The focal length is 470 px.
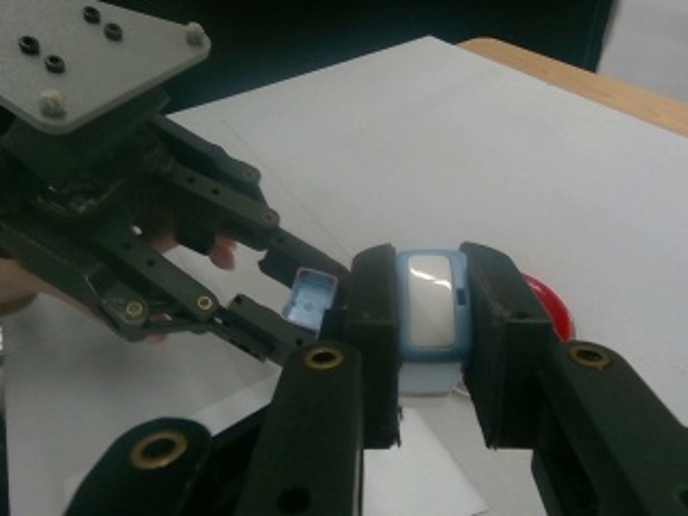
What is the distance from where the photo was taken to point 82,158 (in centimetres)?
14.4

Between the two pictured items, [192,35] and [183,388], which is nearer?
[192,35]

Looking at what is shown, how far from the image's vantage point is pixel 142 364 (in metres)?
0.26

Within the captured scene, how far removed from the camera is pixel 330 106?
1.533 feet

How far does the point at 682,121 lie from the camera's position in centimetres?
41.6

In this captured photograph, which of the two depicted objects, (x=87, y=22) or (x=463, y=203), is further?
(x=463, y=203)

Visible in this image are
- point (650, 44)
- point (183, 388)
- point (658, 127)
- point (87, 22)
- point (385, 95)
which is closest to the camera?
point (87, 22)

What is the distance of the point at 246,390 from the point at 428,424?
0.307 feet

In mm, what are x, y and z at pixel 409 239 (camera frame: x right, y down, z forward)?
(45, -12, 310)

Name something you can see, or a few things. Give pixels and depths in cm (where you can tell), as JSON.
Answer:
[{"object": "light blue block", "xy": [428, 312]}, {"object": "blue cap", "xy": [310, 297], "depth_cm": 18.4}]

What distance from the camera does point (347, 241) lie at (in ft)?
1.04

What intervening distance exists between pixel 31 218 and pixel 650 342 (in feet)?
0.90

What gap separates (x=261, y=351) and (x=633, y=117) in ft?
1.30

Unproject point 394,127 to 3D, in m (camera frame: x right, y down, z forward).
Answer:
(0.047, -0.119, 0.424)

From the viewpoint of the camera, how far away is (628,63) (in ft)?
4.88

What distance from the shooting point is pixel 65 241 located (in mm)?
159

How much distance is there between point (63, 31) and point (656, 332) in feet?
0.92

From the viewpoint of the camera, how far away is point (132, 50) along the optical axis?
141 mm
